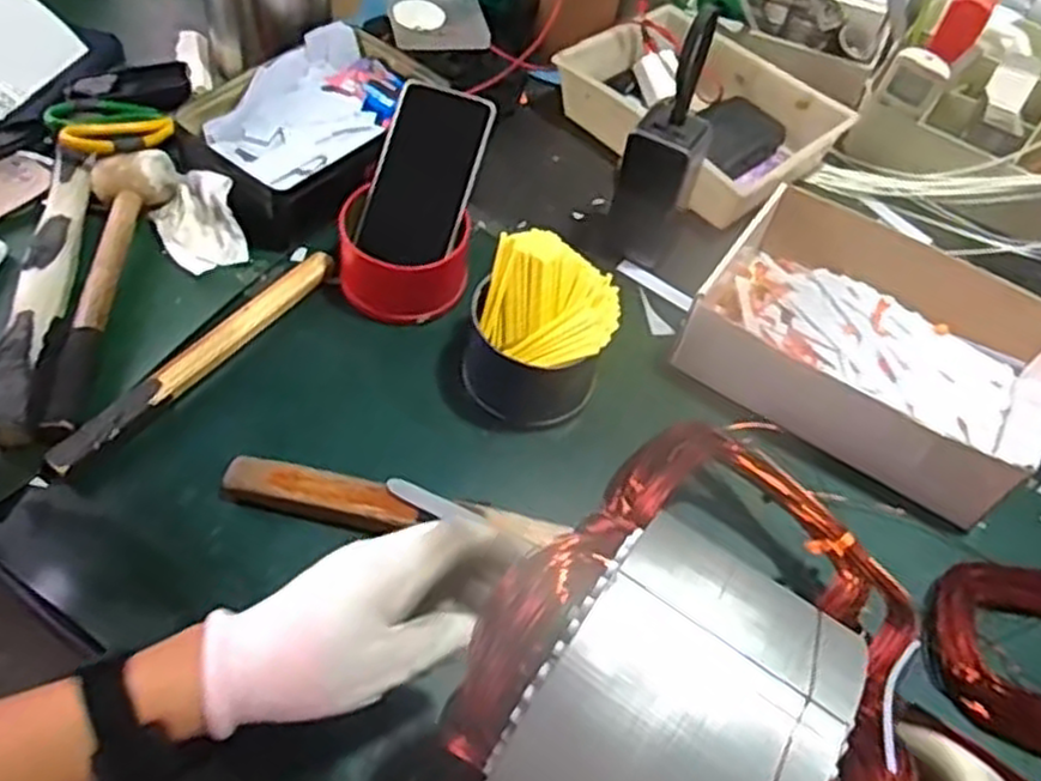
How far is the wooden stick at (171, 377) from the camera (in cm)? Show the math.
Edge pixels: (46, 474), (332, 259)
True size ≈ 26.6 cm
Size in the image = √((332 − 46)² + (474 − 259)²) = 358 px
Focal length ≈ 860 px
Distance = focal length × true size / size in the image = 860 × 26.6 / 358 = 63.9 cm
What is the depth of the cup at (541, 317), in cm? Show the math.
Edge pixels: (571, 246), (496, 420)
True size ≈ 13.7 cm
Size in the image = √((571 − 496)² + (420 − 246)²) = 189 px
Distance = focal length × true size / size in the image = 860 × 13.7 / 189 = 62.3 cm
